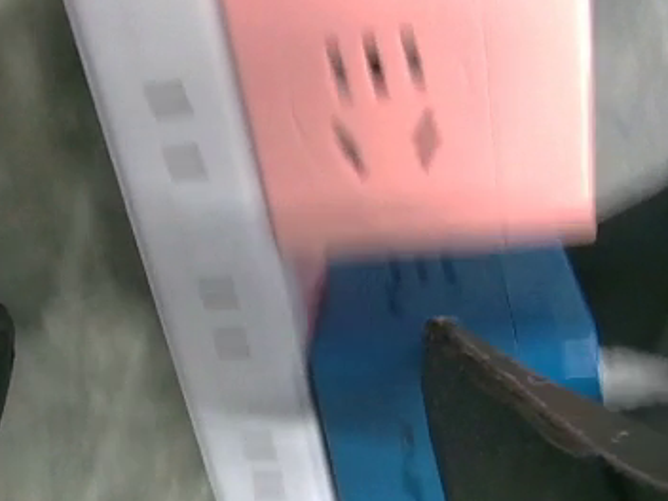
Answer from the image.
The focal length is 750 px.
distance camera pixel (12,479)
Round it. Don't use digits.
Nineteen centimetres
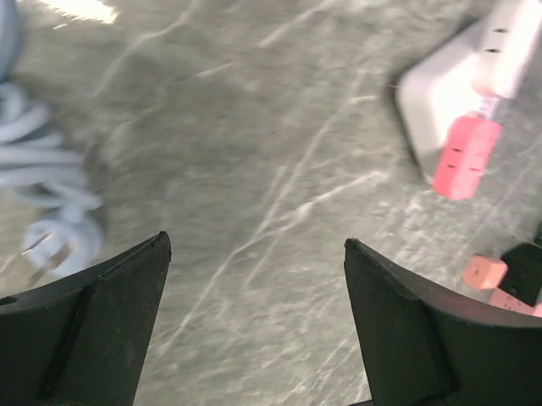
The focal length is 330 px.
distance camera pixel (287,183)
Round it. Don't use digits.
Twenty-six centimetres
